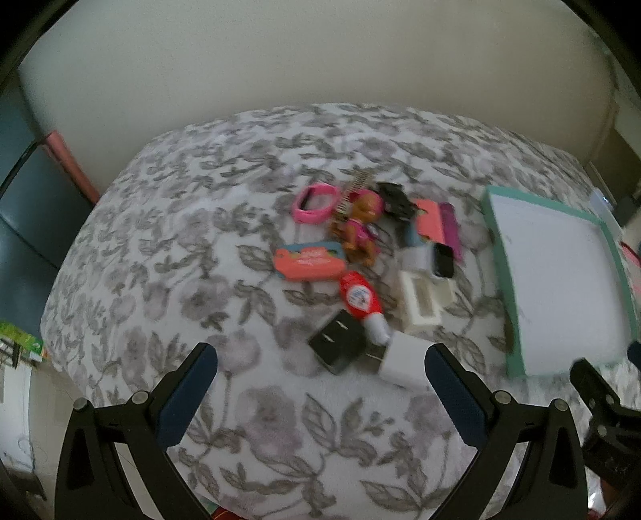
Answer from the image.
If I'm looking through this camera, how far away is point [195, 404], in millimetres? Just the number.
79
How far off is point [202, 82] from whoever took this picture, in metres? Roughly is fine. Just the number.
0.46
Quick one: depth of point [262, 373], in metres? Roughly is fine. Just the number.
0.21
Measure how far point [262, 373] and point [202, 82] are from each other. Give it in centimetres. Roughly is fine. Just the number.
71
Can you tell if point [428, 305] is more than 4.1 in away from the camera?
Yes.
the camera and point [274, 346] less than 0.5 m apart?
Yes.
